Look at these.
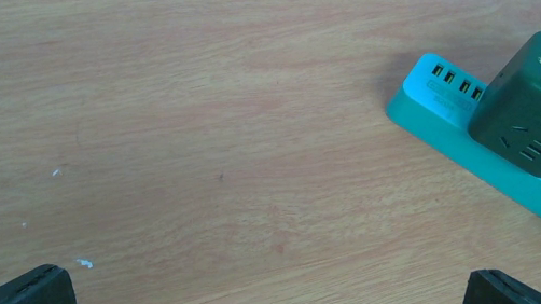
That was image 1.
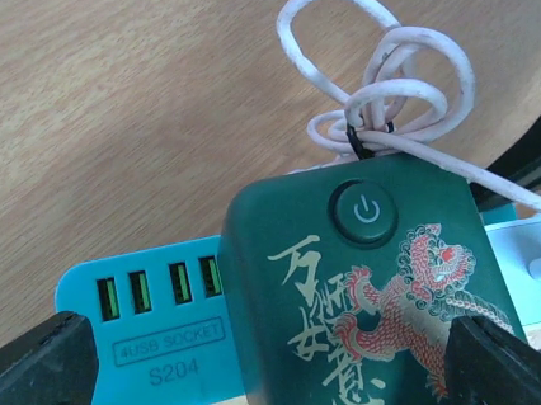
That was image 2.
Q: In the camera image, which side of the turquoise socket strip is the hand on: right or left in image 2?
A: right
